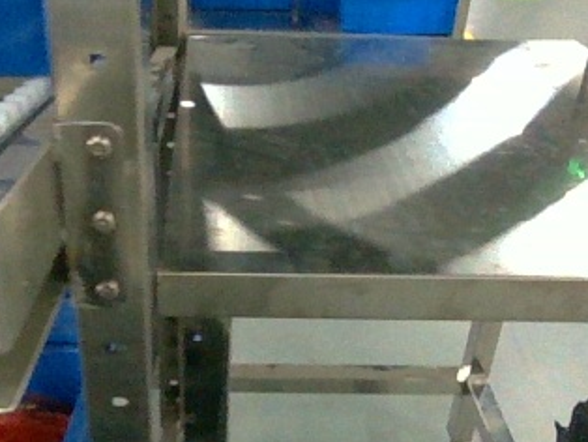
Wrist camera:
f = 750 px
[request] So how far away from us is the steel table at (454, 180) in this picture?
A) 68.7 centimetres B) 118.0 centimetres C) 202.5 centimetres
[reply] A)
[request] How far apart are the steel table at (454, 180) and point (175, 15) in real space, point to point?
A) 50.5 centimetres B) 14.6 centimetres C) 22.0 centimetres D) 33.4 centimetres
[reply] A)
[request] What's the distance to point (130, 44) from the camera position?
A) 39.3 centimetres B) 22.7 centimetres
[reply] A)
[request] Kindly provide the distance between point (386, 208) and point (103, 371).
A) 15.0 centimetres B) 26.5 centimetres
[reply] B)
[request] Find how much deeper point (175, 15) is than point (435, 195) in this image.
A) 18.2 centimetres B) 35.8 centimetres C) 4.7 centimetres D) 9.3 centimetres
[reply] B)
[request] Depth to point (386, 208), please.
A) 34.0 centimetres B) 62.9 centimetres C) 116.6 centimetres D) 216.2 centimetres
[reply] B)
